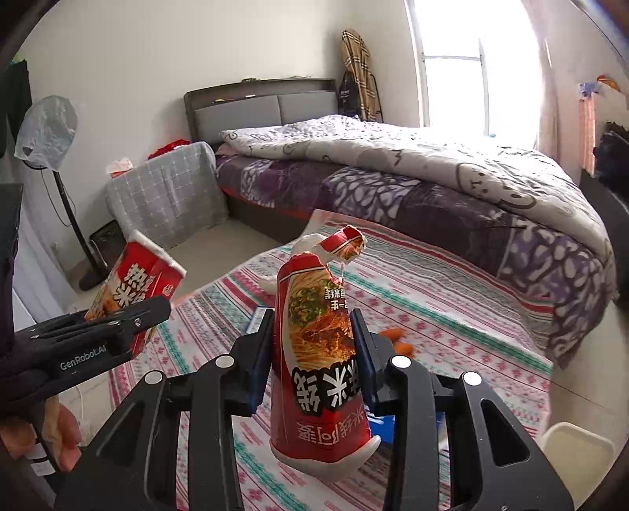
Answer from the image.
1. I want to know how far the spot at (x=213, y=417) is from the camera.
52 mm
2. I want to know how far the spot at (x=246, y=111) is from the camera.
1581 mm
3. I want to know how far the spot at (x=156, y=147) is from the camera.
1345 mm
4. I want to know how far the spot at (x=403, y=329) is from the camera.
329 mm
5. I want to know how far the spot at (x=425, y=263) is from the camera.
440 mm
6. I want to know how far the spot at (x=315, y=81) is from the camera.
1948 mm
